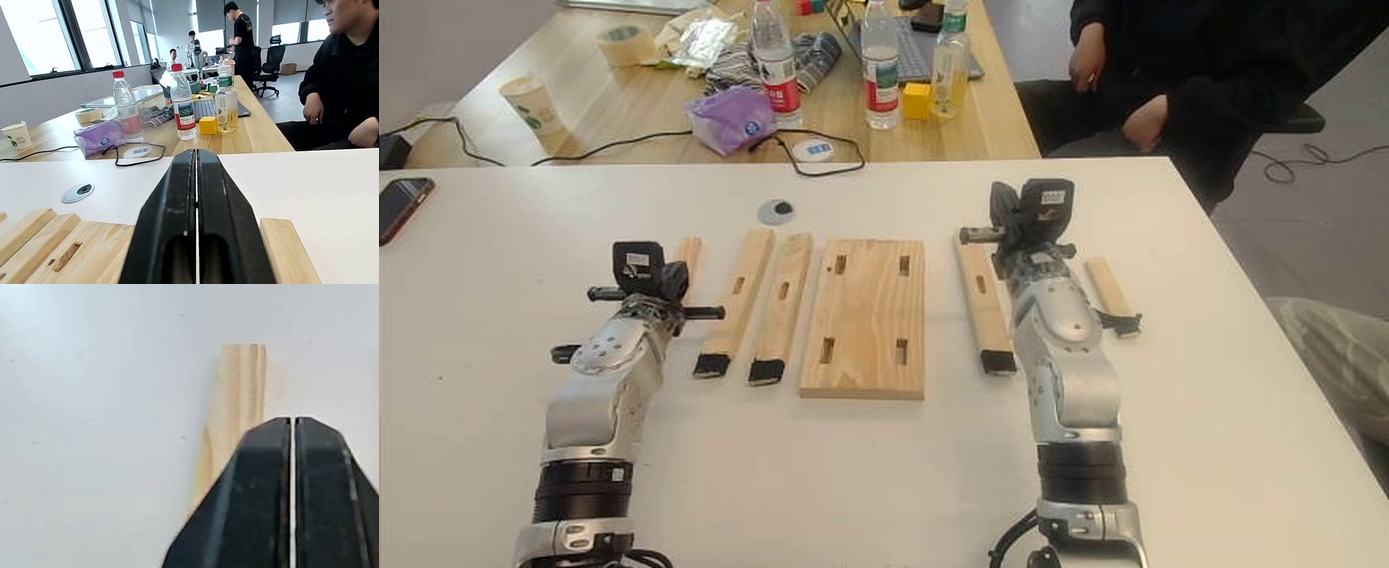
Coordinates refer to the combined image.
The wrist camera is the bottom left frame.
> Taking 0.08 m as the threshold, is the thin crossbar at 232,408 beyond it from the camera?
yes
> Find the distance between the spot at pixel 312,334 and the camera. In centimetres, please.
~22.5 cm
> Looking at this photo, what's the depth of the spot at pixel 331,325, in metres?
~0.228 m
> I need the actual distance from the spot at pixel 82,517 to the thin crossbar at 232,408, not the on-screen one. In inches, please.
~3.0 in
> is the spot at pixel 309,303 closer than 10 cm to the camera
no
